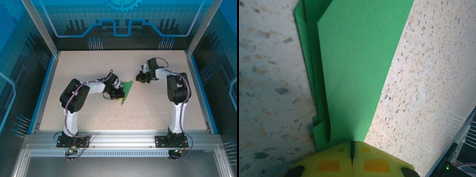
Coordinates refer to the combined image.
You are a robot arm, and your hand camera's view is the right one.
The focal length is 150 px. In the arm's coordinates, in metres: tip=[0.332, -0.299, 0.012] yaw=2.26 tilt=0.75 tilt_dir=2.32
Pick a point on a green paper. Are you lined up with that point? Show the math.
Green paper: pixel (358, 70)
Where the gripper would land if it went straight down: (349, 147)
Offset right in the picture ≈ 0.002 m
Offset up in the picture ≈ 0.050 m
Picture right, in the arm's axes = (cos(yaw), sin(yaw)) = (cos(2.26), sin(2.26)) = (-0.636, 0.772)
Picture up, in the arm's axes = (-sin(yaw), cos(yaw)) = (-0.772, -0.636)
Move = offset right × picture right + offset up × picture up = 0.002 × (-0.636, 0.772) + 0.050 × (-0.772, -0.636) = (-0.040, -0.030) m
Goal = tip + move = (0.332, -0.299) + (-0.040, -0.030) = (0.292, -0.329) m
Distance to move = √((-0.040)² + (-0.030)²) = 0.050 m
Lined up (within 0.02 m)? 0.050 ≥ 0.02, so no
